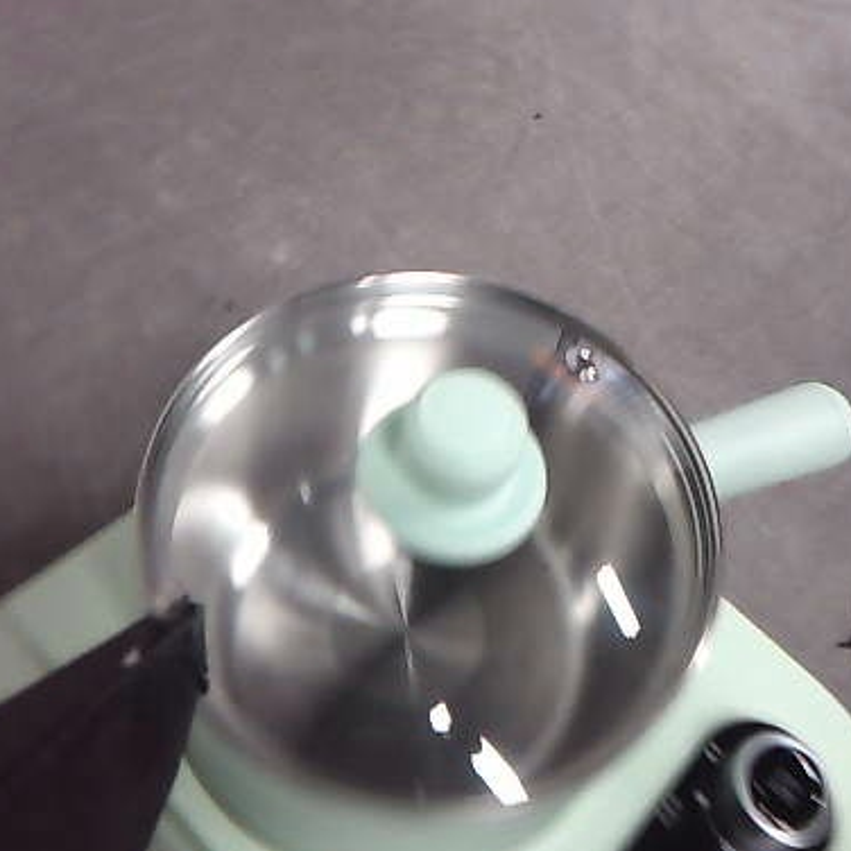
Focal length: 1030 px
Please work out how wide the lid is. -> 0.152 meters.
